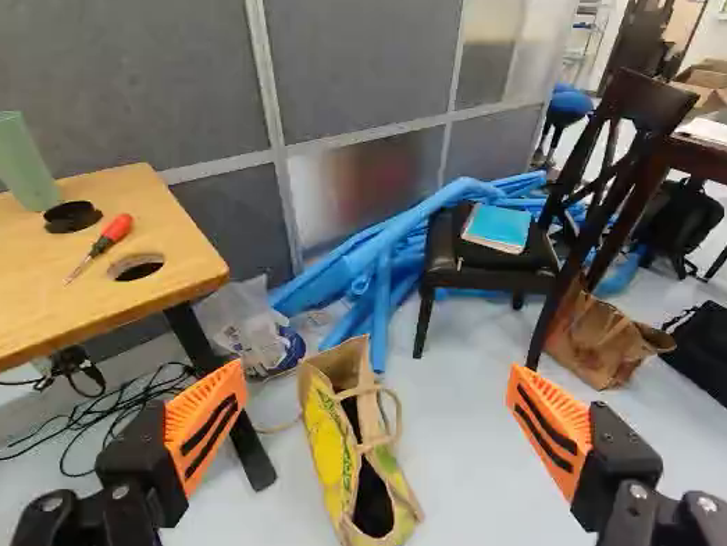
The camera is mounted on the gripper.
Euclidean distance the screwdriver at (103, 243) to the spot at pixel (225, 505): 0.744 m
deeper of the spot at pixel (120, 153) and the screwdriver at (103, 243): the spot at pixel (120, 153)
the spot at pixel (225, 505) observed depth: 0.859 m
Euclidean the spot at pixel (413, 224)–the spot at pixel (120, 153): 0.873 m
